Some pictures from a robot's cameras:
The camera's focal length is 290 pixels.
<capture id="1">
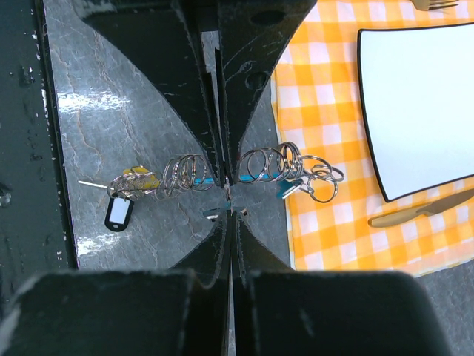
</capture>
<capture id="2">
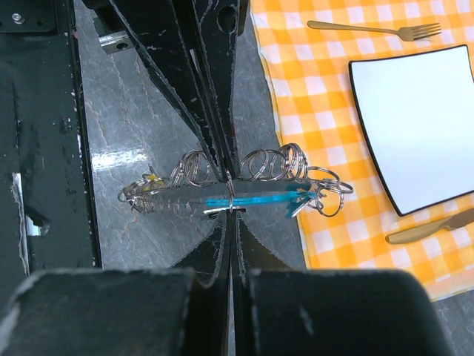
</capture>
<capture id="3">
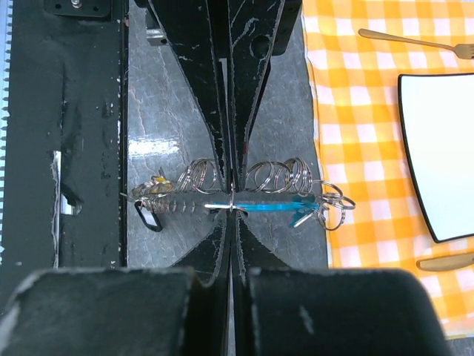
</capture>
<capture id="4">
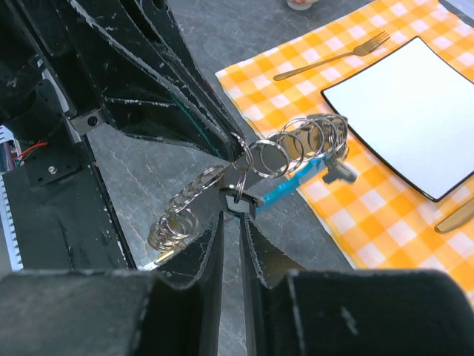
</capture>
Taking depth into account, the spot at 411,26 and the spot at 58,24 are 23.1 in apart.
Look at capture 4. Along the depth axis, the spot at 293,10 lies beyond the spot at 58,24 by 16.4 in.
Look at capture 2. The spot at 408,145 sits 15.4 in from the camera.
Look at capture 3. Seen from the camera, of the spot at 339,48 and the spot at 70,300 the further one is the spot at 339,48.
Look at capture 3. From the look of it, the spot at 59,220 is 11.7 in from the camera.
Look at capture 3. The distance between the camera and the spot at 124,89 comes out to 13.1 in.
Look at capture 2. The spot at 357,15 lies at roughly 16.8 in from the camera.
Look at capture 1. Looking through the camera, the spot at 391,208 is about 15.3 in away.
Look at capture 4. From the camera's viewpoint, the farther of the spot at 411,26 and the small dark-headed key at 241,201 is the spot at 411,26.
